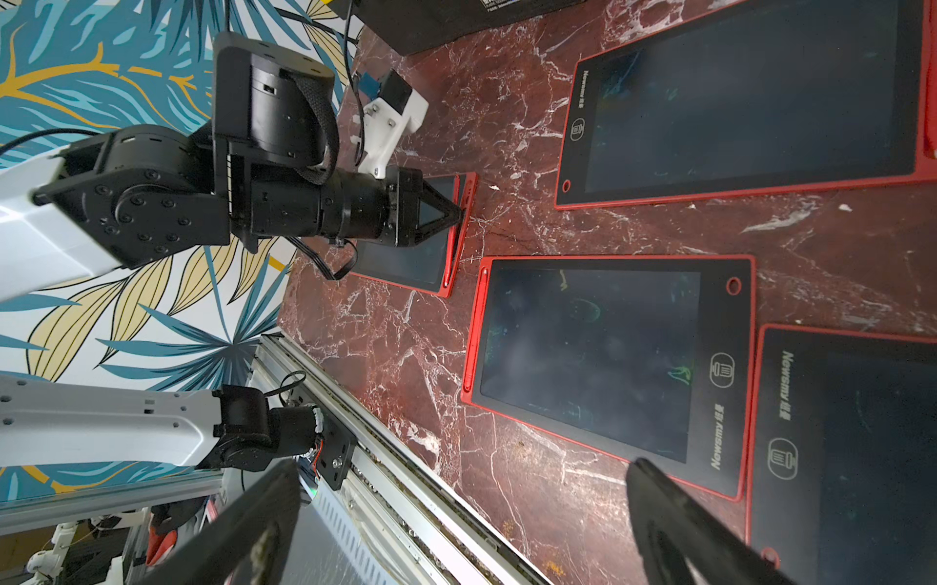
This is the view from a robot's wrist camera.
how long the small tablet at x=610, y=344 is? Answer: About 8.8 in.
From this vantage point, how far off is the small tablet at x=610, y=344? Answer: About 10.2 in.
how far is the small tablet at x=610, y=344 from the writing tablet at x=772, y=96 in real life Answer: About 7.5 in.
